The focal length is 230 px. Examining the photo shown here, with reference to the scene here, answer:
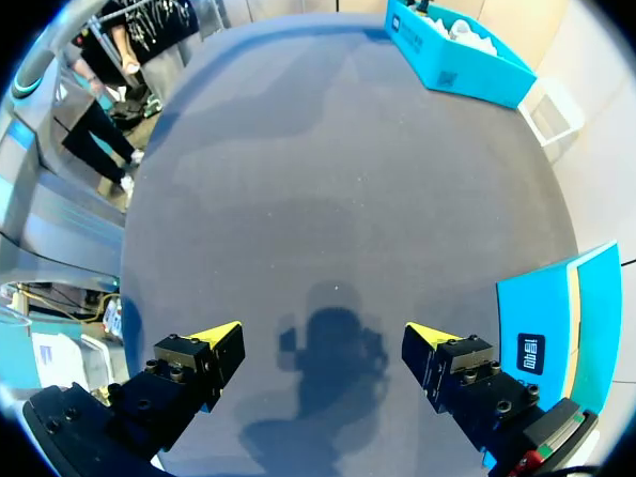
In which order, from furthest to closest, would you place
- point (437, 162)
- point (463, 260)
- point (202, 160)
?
1. point (202, 160)
2. point (437, 162)
3. point (463, 260)

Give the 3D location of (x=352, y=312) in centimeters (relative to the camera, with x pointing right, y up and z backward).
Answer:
(4.2, -9.2, -26.5)

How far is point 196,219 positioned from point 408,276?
321 millimetres

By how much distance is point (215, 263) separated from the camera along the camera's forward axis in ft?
0.96

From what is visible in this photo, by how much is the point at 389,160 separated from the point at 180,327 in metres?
0.41

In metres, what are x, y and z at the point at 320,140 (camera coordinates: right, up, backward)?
(0.003, 0.157, -0.337)

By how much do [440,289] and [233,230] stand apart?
298mm

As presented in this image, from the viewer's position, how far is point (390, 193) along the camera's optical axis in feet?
1.00

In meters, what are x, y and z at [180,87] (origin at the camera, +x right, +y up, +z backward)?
(-0.392, 0.430, -0.439)

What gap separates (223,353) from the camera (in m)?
0.09

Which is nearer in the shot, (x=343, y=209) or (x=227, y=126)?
(x=343, y=209)

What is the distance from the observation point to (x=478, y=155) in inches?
12.43

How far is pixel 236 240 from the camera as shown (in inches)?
11.85

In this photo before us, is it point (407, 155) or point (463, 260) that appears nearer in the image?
point (463, 260)

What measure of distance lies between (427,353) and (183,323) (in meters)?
0.33

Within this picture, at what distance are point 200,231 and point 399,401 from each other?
374mm

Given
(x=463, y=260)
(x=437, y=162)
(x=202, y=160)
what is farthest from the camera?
(x=202, y=160)

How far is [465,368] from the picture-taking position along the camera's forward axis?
2.13 inches

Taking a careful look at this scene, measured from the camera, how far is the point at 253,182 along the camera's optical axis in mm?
324

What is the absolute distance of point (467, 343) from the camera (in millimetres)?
61

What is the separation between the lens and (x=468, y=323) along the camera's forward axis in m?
0.25

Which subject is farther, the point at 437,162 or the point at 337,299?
the point at 437,162

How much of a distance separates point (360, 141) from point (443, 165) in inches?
5.55
